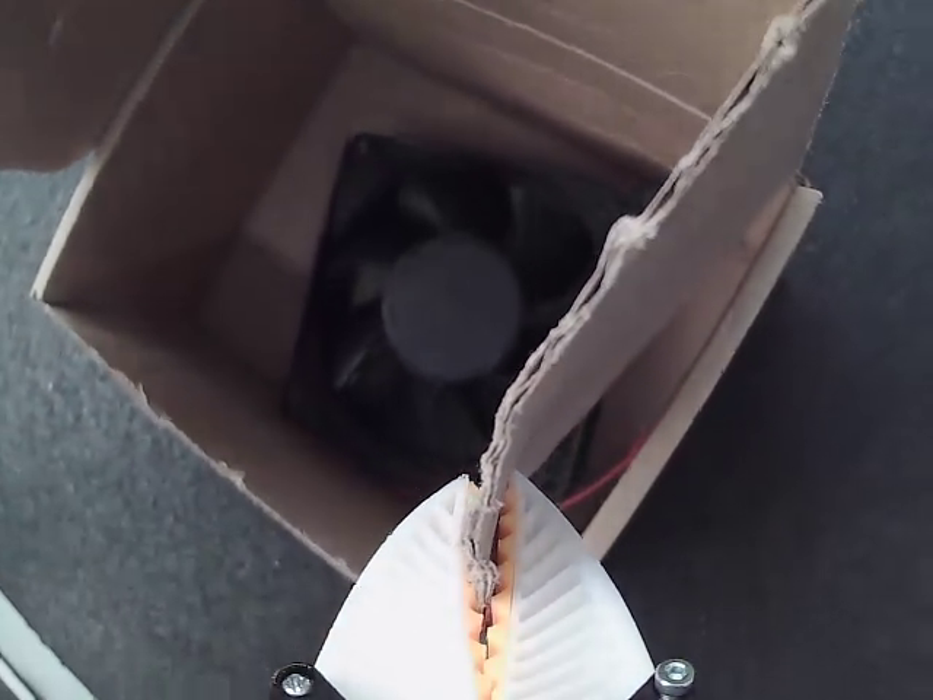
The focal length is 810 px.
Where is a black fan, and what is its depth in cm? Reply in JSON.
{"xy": [438, 314], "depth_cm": 22.4}
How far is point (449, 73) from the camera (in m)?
0.251
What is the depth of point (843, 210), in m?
0.231
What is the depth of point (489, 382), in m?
0.232
